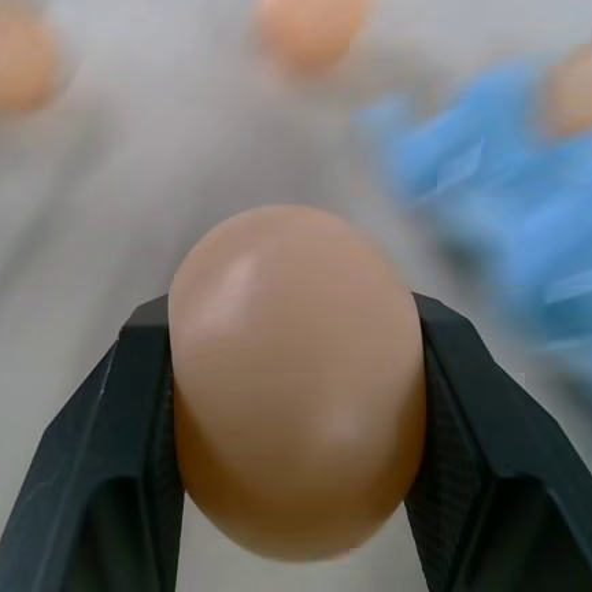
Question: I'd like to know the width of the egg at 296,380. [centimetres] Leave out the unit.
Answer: 3.2

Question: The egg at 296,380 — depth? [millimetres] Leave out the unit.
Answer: 65

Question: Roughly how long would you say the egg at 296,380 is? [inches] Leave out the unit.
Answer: 1.9

